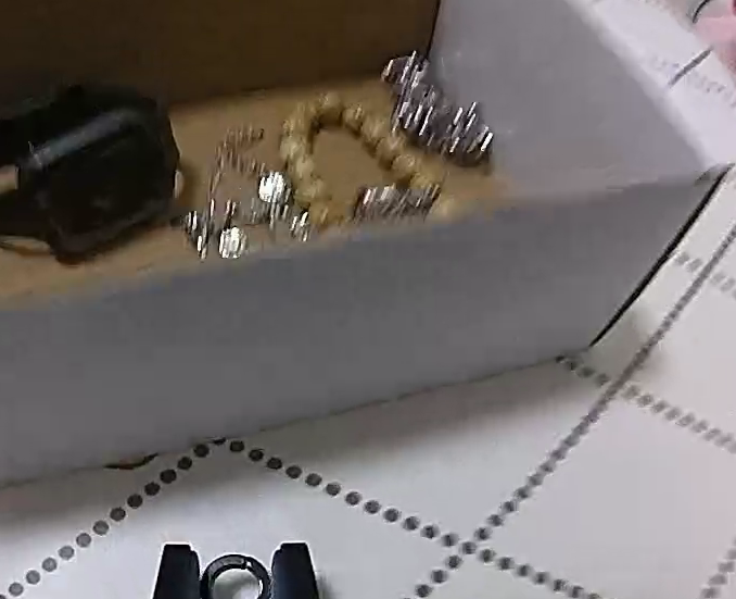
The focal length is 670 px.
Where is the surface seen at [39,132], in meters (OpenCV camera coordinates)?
(-0.094, -0.052, 0.176)

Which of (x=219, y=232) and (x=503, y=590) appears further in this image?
(x=219, y=232)

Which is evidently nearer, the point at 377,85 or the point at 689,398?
the point at 689,398

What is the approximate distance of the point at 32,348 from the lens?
3.60 inches

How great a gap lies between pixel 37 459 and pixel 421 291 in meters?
0.086

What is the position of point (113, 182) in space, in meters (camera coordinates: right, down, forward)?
(-0.062, -0.031, 0.157)

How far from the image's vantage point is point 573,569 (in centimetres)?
14.4

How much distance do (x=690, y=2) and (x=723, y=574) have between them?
758 mm

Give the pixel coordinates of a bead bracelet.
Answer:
[350,156]

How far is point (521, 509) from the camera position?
0.491 feet

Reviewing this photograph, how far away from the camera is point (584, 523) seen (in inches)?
5.91

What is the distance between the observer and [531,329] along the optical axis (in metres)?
0.150

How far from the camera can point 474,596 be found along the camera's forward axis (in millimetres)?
137

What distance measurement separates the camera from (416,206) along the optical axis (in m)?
0.185

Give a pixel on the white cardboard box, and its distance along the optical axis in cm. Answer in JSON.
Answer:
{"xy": [224, 346], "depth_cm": 11.1}

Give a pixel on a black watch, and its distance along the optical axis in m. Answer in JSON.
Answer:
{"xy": [71, 176], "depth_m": 0.147}

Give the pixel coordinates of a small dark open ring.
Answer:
(233,587)

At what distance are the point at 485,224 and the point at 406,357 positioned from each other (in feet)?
0.143

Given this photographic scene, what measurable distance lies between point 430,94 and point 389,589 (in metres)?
0.146

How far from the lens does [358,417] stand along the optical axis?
156 millimetres

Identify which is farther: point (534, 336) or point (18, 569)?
point (534, 336)
